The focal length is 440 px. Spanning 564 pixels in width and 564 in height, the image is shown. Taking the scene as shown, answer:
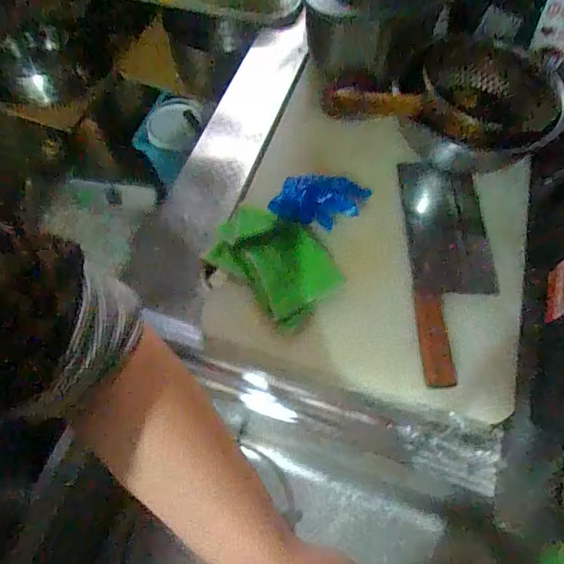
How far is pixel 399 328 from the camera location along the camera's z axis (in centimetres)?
52.4

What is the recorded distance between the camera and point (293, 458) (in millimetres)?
658

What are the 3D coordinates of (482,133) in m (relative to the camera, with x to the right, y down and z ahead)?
(0.269, -0.200, 0.591)

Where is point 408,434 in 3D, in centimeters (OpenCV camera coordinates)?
(13.8, 16.7, 49.4)

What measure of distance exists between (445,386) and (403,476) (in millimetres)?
206

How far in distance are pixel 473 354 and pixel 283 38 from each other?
0.644m

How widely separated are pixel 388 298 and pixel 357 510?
336 millimetres

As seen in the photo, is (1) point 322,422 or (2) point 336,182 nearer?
(1) point 322,422

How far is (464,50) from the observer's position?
0.696 meters

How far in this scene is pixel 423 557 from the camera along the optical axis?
2.054ft

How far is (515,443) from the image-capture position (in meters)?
0.482

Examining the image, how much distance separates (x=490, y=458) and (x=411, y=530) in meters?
0.225

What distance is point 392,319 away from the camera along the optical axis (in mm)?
527

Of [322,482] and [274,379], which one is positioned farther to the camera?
[322,482]

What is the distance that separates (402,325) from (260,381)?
0.179 metres

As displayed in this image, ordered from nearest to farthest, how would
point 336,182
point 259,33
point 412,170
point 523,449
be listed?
point 523,449 → point 336,182 → point 412,170 → point 259,33

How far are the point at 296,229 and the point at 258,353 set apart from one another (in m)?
0.162

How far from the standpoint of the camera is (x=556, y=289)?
1.606ft

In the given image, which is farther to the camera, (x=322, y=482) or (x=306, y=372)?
(x=322, y=482)

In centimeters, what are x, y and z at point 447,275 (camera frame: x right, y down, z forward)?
(20.2, -0.8, 54.4)

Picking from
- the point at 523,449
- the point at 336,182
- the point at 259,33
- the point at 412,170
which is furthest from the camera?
the point at 259,33

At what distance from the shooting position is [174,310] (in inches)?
21.58

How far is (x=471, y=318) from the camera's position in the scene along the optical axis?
536 millimetres
